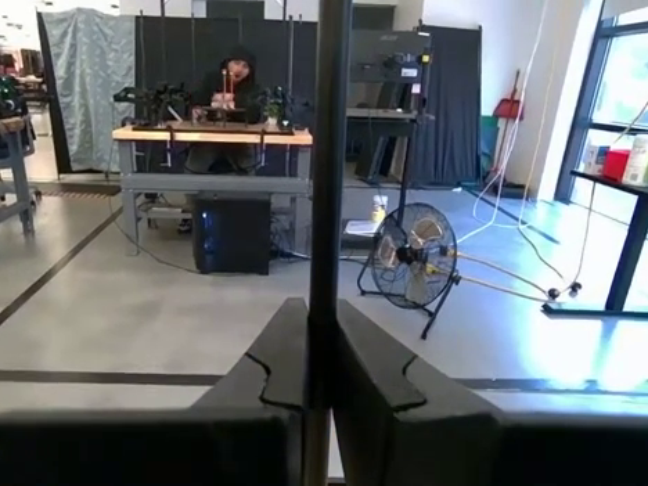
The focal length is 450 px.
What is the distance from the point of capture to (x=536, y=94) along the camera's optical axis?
4.81 metres

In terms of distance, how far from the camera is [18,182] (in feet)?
9.81

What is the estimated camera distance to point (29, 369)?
1739 mm

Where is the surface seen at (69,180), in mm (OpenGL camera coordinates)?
(-2769, 680, -4623)

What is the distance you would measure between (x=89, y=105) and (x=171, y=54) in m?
1.07

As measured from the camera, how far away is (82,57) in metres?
4.41

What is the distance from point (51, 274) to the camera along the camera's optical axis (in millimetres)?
2554

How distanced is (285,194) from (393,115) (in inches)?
34.19

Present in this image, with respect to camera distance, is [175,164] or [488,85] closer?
[175,164]

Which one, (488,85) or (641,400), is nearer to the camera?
(641,400)

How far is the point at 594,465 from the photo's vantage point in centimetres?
3.7

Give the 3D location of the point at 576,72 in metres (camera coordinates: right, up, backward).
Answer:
(2.418, 1.641, -4.562)

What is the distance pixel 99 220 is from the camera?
3.49 meters

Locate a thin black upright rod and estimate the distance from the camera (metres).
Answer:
(320,161), 0.089 metres

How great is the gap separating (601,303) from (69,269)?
316.6cm

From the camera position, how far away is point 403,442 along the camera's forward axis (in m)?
0.06

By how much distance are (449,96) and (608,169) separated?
3.02 m

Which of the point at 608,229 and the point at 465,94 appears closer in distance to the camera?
the point at 608,229
